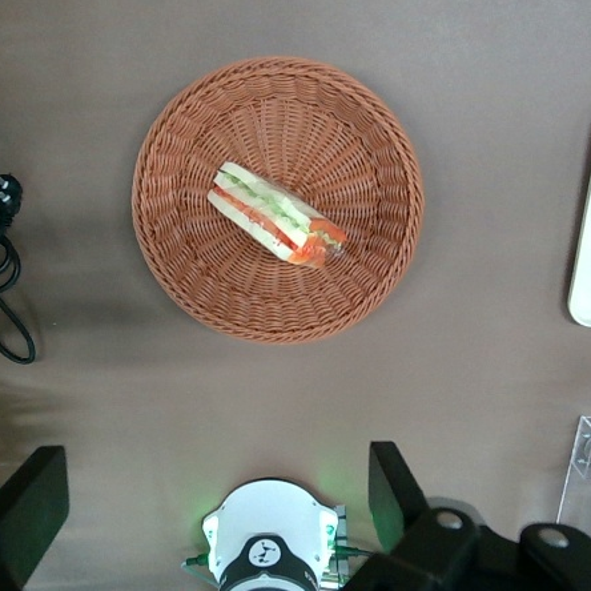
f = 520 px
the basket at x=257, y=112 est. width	0.292 m
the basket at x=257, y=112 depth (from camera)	0.530 m
